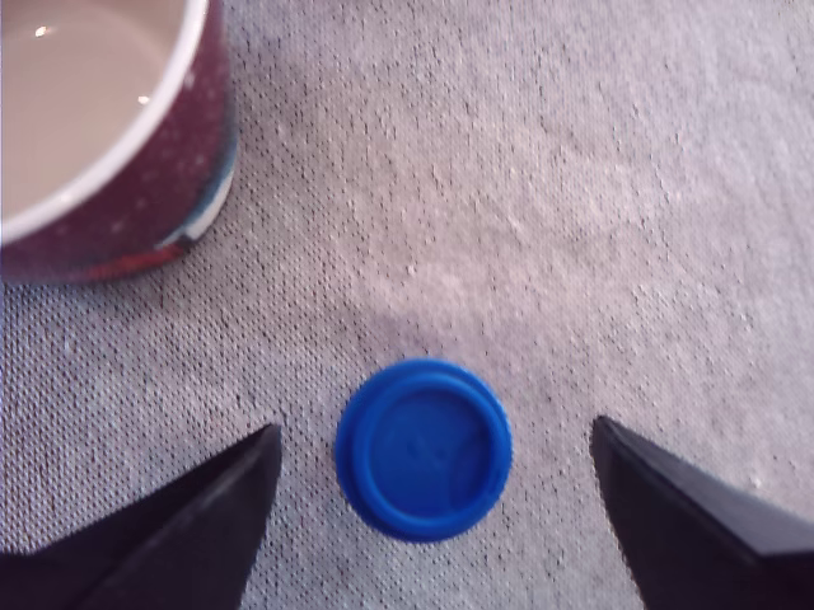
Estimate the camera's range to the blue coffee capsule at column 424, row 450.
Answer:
11.5 centimeters.
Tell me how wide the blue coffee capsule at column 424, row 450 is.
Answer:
Around 3.6 centimeters, I'd say.
